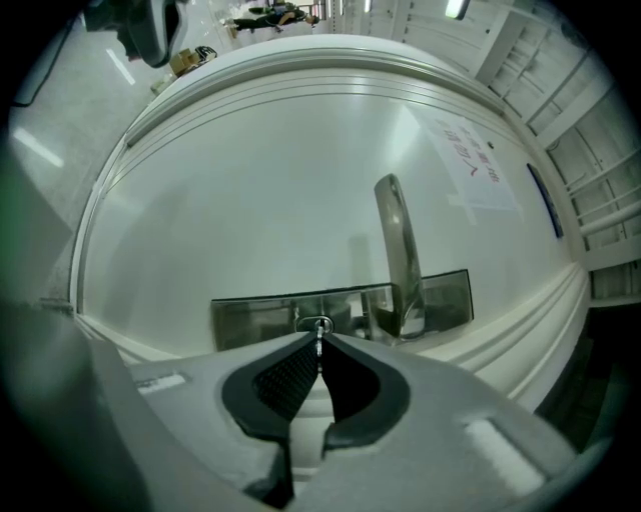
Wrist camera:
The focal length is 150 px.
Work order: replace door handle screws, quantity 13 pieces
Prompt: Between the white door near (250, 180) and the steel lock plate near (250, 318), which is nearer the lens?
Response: The nearer one is the steel lock plate.

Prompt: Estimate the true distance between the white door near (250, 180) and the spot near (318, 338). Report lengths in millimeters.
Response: That's roughly 215 mm.

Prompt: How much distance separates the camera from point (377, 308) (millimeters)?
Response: The camera is 141 mm from point (377, 308).

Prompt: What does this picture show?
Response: It shows a wide-angle view of a gripper in front of the lock on a white door with a metal lever handle.

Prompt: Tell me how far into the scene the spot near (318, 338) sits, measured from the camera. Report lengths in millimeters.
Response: It's 94 mm away.

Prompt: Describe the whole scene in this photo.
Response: A robot gripper with black fingertips reaches toward the metal handle and lock plate of a white door, seen through a fisheye lens. A paper sign with coloured writing is stuck to the door. Around it are a shiny grey floor with some objects on it and a pale ceiling with beams and lights.

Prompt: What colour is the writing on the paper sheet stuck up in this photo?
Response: The writing on the paper is red or pinkish.

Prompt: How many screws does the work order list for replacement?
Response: 13 pieces

